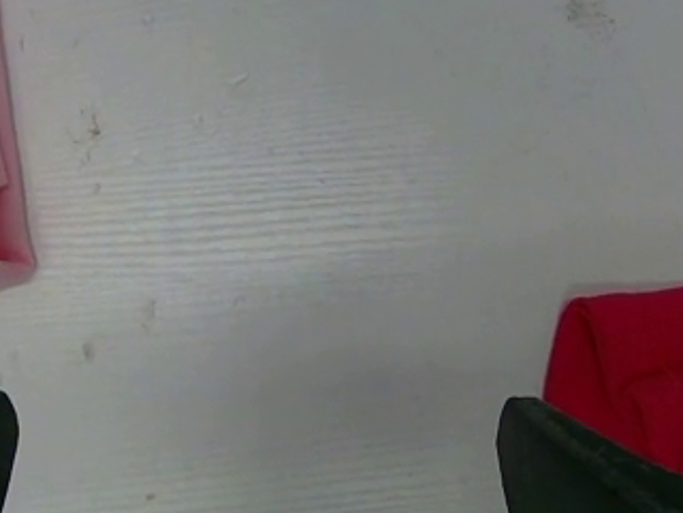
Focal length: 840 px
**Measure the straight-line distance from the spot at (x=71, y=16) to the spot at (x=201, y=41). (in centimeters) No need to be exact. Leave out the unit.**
5

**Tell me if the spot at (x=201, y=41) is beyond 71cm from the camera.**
no

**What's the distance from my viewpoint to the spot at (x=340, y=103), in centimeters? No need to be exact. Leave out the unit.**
33

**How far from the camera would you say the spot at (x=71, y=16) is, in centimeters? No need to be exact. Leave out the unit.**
32

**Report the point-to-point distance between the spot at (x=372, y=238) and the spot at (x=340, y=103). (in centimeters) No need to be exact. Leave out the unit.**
5

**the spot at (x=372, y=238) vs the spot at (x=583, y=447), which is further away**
spot at (x=372, y=238)

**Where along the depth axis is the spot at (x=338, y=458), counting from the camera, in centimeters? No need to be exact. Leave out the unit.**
32

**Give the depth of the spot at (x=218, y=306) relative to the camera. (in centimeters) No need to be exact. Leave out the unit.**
32

